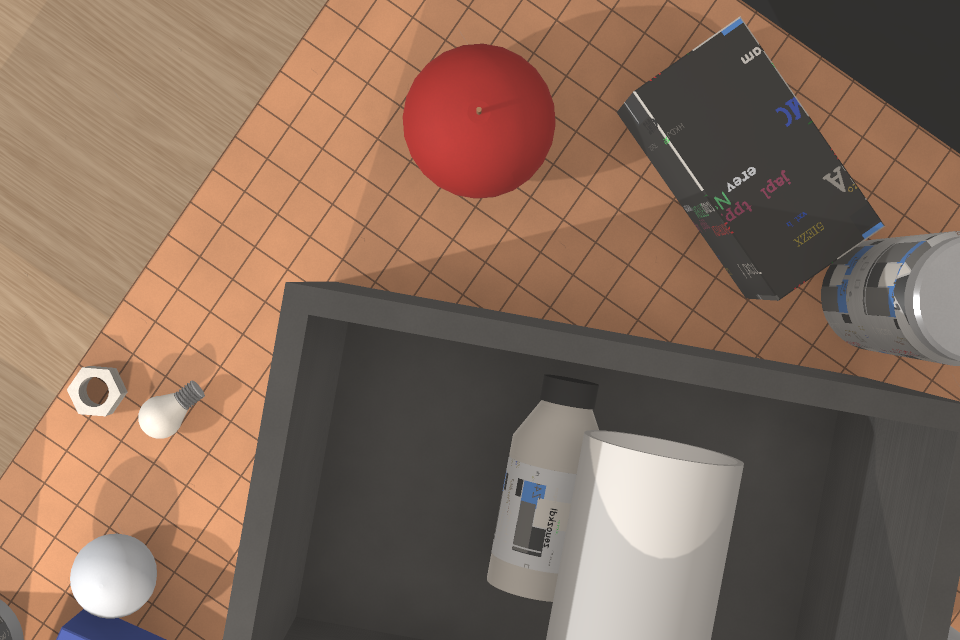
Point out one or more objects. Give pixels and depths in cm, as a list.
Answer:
- box [749, 165]: 59.9 cm
- bottle [541, 489]: 62.8 cm

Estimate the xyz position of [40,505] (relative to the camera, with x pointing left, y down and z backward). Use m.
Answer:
(0.246, 0.104, -0.682)

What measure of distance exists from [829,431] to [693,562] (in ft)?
0.492

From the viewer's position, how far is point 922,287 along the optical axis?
0.533 m

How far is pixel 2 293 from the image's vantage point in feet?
4.634

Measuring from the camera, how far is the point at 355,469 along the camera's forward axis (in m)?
0.678

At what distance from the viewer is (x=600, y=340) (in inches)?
20.00

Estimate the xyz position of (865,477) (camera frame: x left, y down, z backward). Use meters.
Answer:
(-0.194, 0.079, -0.613)

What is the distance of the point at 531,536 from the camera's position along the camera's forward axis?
2.063ft

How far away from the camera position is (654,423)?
677mm

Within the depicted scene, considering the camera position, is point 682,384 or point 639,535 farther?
point 682,384

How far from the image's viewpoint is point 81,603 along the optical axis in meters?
0.646

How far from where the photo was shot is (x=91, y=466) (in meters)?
0.681

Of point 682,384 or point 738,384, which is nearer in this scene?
point 738,384

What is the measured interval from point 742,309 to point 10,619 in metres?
0.442

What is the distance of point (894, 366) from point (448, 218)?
0.262 m

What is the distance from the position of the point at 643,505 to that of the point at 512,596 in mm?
143

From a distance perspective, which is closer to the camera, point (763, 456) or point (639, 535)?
point (639, 535)
